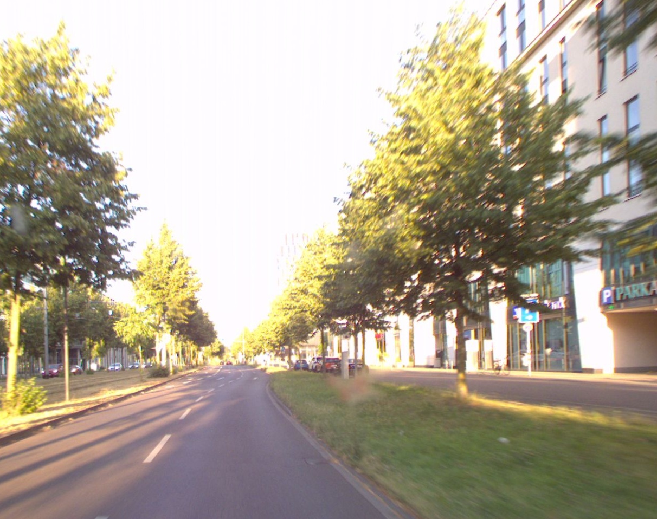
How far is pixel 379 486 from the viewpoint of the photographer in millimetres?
6086

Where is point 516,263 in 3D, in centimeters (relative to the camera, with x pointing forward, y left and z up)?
(1395, -433, -22)

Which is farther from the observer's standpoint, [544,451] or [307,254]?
[307,254]

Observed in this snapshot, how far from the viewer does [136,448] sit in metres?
8.55

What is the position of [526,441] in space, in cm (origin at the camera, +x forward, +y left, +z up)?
(826, -290, -274)

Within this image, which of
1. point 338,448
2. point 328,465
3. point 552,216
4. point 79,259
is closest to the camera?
point 328,465

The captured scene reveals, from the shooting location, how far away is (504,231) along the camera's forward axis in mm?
13549

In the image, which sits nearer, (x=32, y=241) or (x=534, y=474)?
(x=534, y=474)

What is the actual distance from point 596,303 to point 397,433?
24.3 metres

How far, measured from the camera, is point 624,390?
1914 centimetres

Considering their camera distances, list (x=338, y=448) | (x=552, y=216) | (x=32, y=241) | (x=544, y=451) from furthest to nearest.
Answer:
(x=552, y=216) > (x=32, y=241) > (x=338, y=448) > (x=544, y=451)

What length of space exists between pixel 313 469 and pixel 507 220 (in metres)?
7.71

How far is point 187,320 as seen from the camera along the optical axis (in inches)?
1959

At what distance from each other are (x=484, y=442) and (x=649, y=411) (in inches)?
258

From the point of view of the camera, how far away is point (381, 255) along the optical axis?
1380 centimetres

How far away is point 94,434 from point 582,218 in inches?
450

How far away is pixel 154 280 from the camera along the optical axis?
3984 centimetres

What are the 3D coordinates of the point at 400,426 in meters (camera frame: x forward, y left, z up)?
(10.72, -1.41, -3.36)

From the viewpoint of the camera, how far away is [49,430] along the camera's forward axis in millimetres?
10399

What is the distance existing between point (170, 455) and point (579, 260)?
29.0 meters

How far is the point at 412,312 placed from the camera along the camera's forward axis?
16367 mm

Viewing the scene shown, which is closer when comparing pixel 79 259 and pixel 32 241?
pixel 32 241

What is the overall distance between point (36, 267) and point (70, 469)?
7032mm
